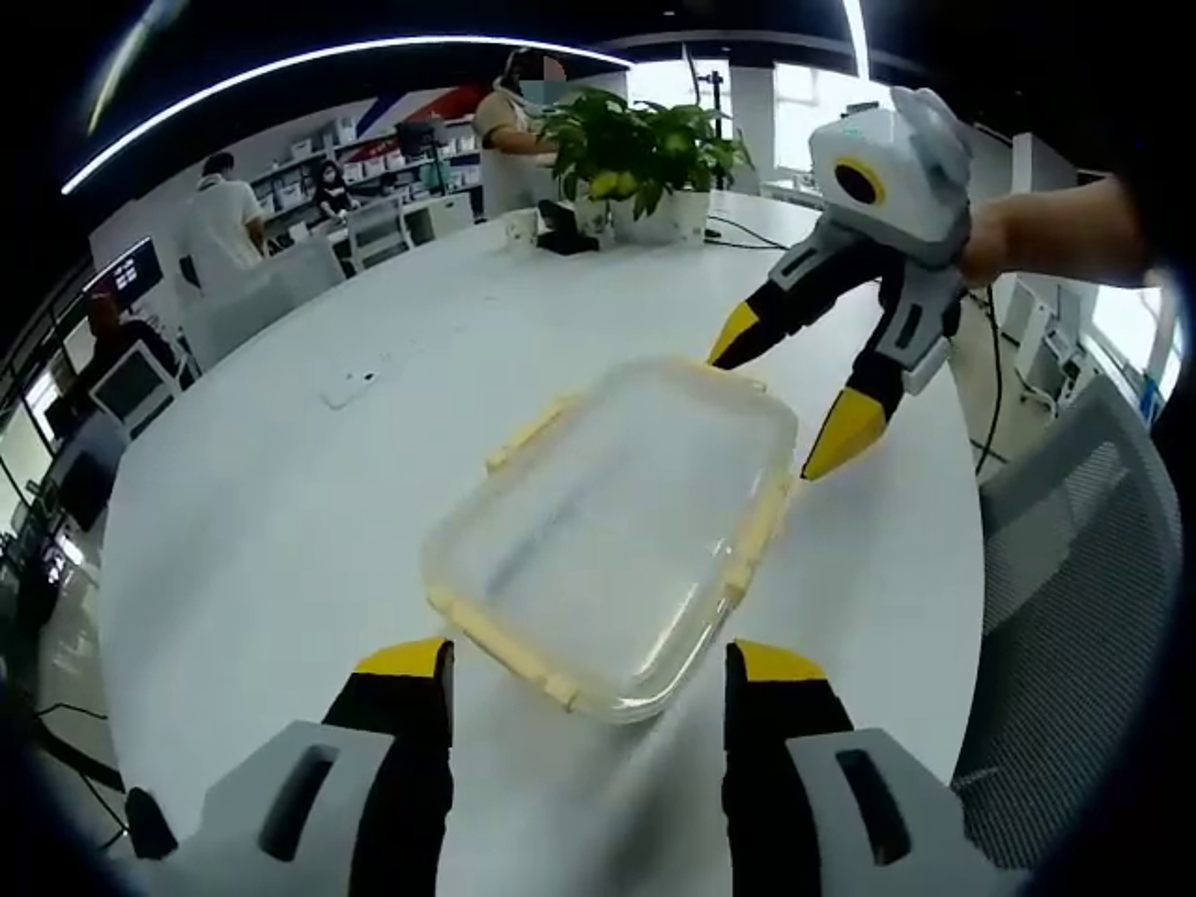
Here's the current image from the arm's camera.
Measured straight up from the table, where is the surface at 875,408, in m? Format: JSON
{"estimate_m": 0.099}
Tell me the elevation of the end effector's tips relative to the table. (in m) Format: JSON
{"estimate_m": 0.066}
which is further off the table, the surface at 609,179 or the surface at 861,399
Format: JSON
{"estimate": "surface at 609,179"}
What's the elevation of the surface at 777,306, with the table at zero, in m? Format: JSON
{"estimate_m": 0.107}
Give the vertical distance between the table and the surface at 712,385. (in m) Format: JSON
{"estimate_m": 0.068}
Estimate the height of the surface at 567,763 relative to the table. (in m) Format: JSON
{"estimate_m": 0.000}
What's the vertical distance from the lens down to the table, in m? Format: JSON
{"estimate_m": 0.189}
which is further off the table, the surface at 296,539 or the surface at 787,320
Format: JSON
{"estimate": "surface at 787,320"}
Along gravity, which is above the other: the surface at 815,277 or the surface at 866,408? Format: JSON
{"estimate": "surface at 815,277"}
